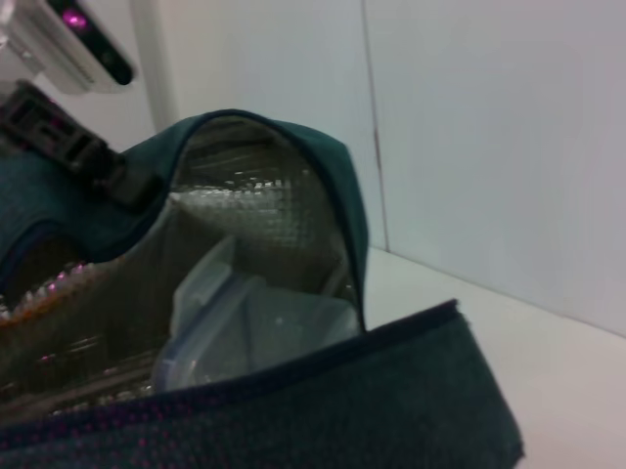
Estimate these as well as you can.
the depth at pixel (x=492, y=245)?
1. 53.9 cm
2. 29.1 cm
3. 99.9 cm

1.

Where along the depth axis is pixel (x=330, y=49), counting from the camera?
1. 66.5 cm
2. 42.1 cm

1.

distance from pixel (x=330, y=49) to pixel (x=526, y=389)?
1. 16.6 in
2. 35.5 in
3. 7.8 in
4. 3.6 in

1.

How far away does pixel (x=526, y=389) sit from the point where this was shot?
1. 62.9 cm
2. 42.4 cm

2.

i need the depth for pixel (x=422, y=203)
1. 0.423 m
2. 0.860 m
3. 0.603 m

3.

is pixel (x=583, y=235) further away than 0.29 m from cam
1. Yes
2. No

1.

